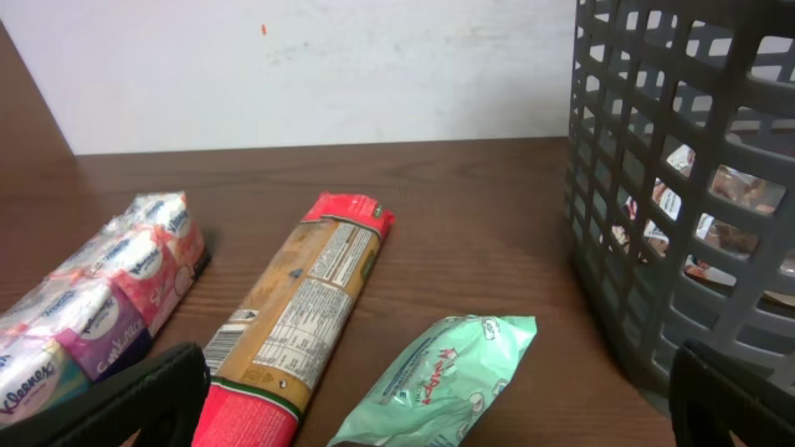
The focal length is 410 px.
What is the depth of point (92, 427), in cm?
6.1
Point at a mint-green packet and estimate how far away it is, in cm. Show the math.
Location: (440, 385)
Edges: (400, 355), (476, 419)
Size in the image = sqrt((476 - 400)**2 + (419 - 355)**2) = 99 px
True size ~ 5.5 cm
Distance = focal length * true size / size in the image = 410 * 5.5 / 99 = 22.8 cm
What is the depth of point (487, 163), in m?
0.542
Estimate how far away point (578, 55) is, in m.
0.271
